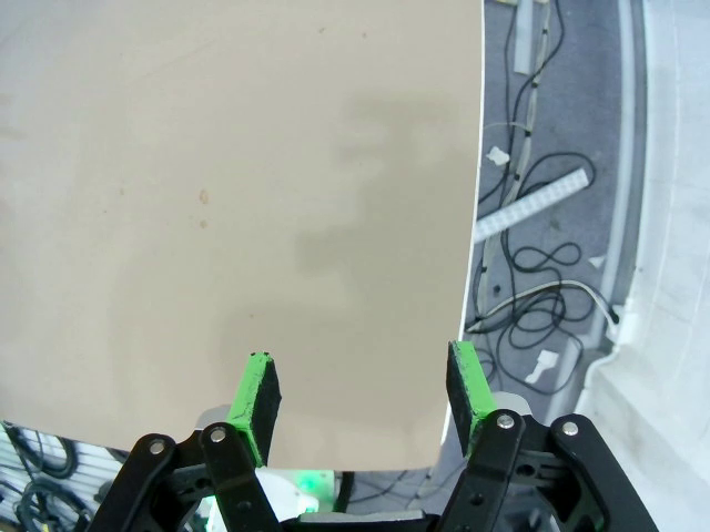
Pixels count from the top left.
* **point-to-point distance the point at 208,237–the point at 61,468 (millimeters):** 615
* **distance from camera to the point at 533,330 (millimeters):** 1373
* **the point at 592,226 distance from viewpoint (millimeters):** 1266
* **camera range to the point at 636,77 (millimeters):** 1064
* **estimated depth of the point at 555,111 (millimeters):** 1147
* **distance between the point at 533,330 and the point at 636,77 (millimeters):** 1028
